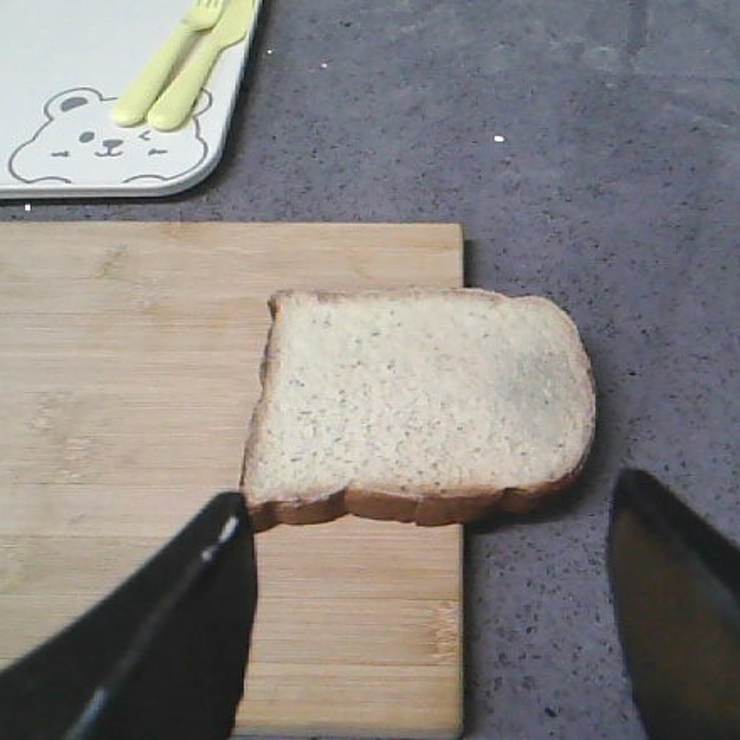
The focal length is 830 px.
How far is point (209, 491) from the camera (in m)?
0.33
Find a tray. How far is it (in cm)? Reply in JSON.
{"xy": [14, 54], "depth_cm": 56.4}
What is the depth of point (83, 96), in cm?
52.8
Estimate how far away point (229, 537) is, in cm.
9.8
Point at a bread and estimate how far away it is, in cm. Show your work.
Location: (424, 407)
Edges: (254, 411), (594, 403)
Span in the image = sqrt((594 - 254)^2 + (411 - 403)^2) = 340 px
Actual span ≈ 13.6 cm
Distance = focal length * actual span / span in the image = 830 * 13.6 / 340 = 33.2 cm
